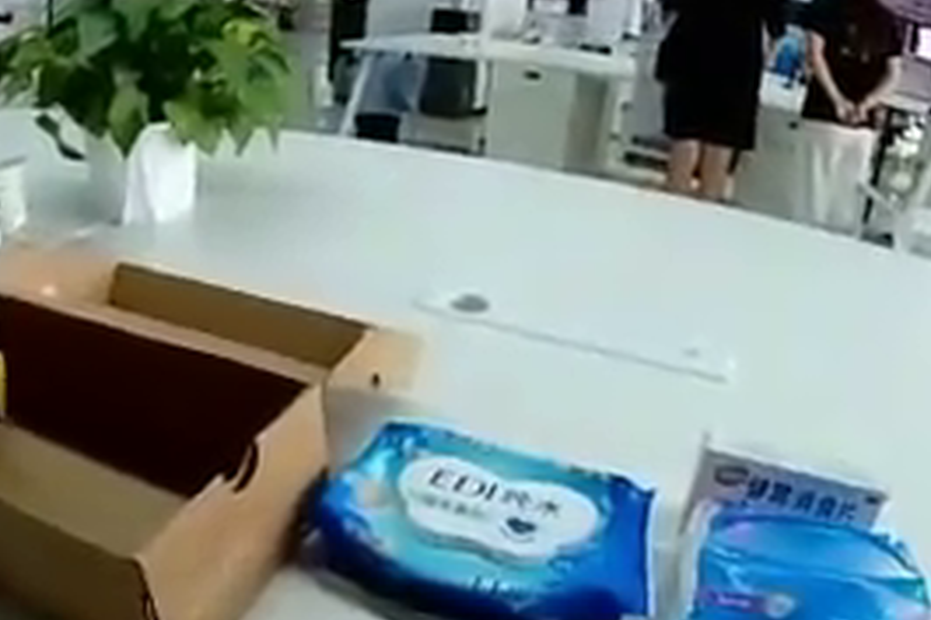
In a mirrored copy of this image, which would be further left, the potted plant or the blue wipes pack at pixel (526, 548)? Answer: the blue wipes pack
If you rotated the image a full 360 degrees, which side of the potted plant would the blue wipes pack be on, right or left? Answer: right
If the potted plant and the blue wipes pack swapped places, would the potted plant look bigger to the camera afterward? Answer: yes
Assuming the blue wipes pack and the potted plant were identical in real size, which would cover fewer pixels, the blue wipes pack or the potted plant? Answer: the potted plant
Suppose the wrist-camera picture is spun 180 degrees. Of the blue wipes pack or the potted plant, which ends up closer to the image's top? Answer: the blue wipes pack
